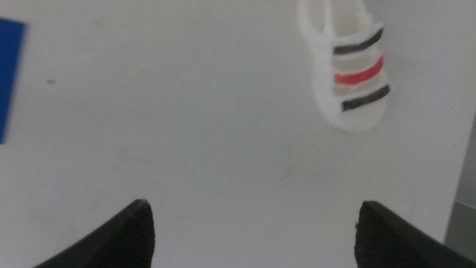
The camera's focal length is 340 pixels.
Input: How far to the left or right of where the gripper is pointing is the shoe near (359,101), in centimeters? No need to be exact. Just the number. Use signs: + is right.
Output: 9
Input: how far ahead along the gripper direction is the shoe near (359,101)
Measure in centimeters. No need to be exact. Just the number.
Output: 16
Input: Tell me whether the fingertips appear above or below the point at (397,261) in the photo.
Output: above
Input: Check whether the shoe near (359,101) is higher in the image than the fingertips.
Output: yes
